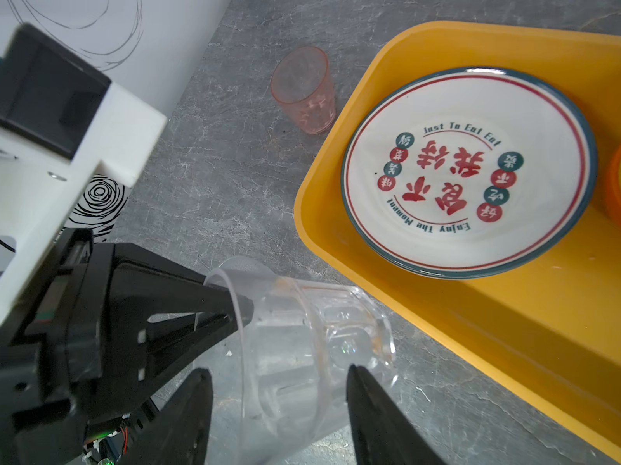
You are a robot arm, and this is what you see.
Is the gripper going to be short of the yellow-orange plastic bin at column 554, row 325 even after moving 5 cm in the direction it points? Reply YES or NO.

YES.

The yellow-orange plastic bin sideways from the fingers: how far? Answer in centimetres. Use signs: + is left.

-23.9

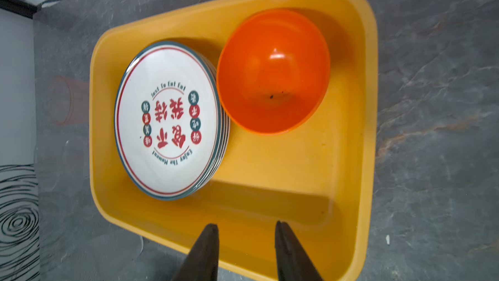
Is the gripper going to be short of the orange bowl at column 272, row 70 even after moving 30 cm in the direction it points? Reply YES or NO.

NO.

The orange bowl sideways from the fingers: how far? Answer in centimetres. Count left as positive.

-3.5

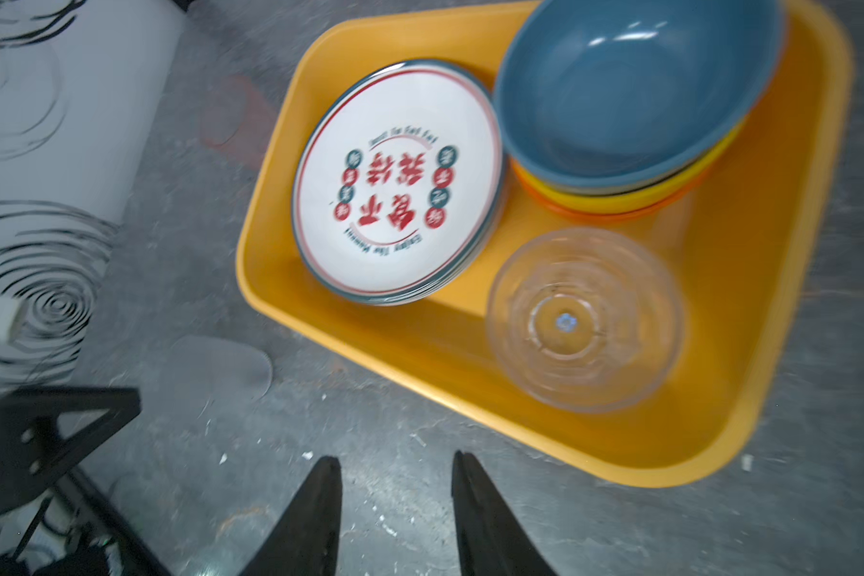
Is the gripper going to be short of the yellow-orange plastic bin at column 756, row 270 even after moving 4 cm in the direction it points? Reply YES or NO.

YES.

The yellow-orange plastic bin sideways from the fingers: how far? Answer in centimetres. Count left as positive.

-18.0

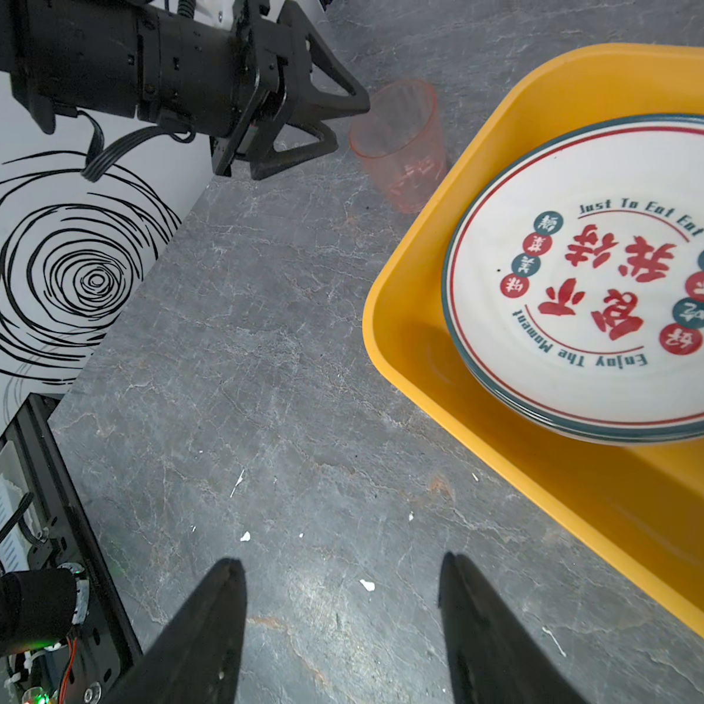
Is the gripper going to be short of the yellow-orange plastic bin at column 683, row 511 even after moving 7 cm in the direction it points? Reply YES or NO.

YES.

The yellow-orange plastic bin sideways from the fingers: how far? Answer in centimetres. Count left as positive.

-18.8

